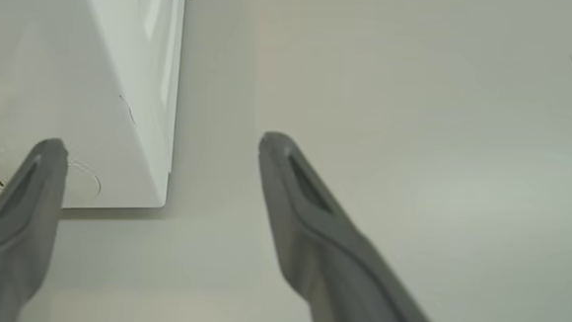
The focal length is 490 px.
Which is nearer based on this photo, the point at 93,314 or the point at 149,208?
the point at 93,314

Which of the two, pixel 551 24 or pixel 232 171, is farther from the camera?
pixel 551 24

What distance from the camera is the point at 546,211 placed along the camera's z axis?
1.701 ft

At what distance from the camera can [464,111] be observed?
58.2 centimetres

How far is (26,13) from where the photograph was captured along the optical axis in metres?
0.253

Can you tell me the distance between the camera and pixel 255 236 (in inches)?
19.43

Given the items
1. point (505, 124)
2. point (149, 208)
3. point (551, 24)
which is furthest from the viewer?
point (551, 24)

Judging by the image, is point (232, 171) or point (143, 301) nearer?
point (143, 301)

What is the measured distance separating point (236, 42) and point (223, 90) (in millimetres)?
84

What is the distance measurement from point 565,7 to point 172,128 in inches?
20.08

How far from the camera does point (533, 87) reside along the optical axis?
598 mm

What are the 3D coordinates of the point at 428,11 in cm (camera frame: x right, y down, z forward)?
(18.2, -19.4, 66.3)

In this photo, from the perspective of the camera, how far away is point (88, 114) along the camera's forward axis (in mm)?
340

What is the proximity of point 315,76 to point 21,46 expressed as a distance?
1.273ft

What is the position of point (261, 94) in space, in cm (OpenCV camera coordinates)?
(-2.8, -8.0, 59.2)

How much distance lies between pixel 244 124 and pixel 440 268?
0.236m

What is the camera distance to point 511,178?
538mm

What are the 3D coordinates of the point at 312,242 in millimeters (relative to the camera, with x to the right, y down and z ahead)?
(4, 14, 88)

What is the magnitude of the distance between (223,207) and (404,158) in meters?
0.195

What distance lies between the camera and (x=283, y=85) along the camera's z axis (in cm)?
59.9

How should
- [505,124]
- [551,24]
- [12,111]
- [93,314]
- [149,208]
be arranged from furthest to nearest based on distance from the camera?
[551,24] → [505,124] → [149,208] → [93,314] → [12,111]

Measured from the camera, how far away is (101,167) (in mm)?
408
